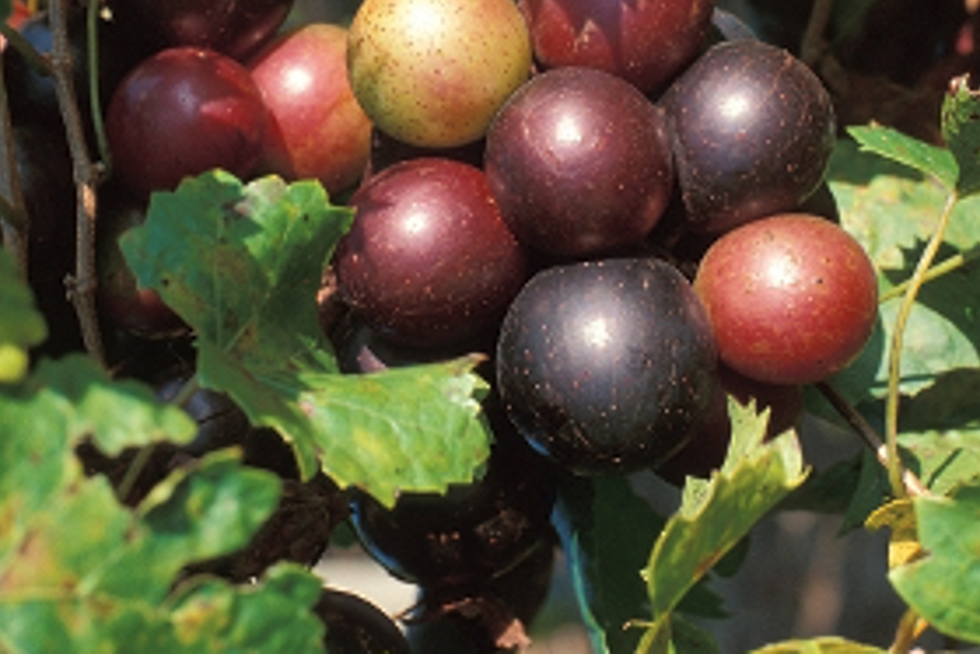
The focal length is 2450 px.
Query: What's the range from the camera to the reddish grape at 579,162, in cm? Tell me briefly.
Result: 27.7 cm, roughly.
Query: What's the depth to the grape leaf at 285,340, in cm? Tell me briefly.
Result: Estimated at 27.4 cm.
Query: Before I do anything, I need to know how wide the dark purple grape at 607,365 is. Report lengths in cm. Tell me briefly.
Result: That'd be about 2.5 cm.
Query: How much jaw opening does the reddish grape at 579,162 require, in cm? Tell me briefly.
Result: 2.1 cm
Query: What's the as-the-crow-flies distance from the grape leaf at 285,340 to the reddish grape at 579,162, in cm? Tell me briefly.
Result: The distance is about 3.9 cm.
